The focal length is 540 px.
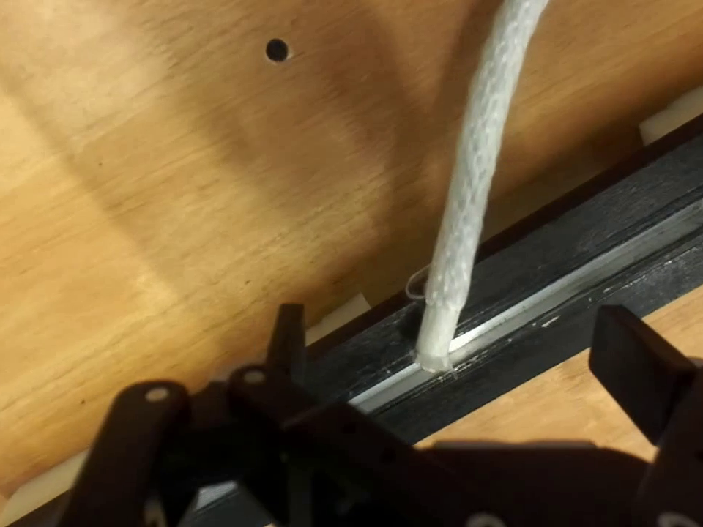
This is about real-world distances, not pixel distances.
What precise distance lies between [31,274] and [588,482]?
0.830 feet

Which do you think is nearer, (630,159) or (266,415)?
(266,415)

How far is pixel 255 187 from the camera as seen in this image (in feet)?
0.818

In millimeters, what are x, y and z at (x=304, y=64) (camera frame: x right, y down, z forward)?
(-20, -85, 231)

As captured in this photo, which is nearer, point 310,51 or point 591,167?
point 310,51

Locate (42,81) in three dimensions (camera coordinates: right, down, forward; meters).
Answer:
(-0.127, -0.075, 0.221)

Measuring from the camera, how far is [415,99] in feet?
0.793

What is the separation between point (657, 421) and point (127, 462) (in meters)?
0.118

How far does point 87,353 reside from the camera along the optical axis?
27.2 centimetres

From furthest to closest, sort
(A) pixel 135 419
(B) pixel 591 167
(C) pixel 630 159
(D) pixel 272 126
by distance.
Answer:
1. (B) pixel 591 167
2. (D) pixel 272 126
3. (C) pixel 630 159
4. (A) pixel 135 419

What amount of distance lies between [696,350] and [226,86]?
297 millimetres

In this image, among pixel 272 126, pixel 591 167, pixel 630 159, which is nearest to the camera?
pixel 630 159

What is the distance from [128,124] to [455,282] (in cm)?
15.4

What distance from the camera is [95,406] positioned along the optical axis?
0.285 m

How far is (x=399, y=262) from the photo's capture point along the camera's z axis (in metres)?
0.273

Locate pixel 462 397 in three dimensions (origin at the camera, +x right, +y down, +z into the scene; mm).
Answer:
(49, 59, 237)

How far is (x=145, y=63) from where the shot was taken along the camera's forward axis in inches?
8.77

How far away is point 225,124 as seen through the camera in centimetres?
23.7

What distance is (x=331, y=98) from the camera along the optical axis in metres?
0.238

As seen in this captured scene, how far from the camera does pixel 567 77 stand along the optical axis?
0.245m

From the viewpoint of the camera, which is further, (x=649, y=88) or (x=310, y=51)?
(x=649, y=88)

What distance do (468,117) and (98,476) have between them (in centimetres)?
18.8

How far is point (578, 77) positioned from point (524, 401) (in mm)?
181
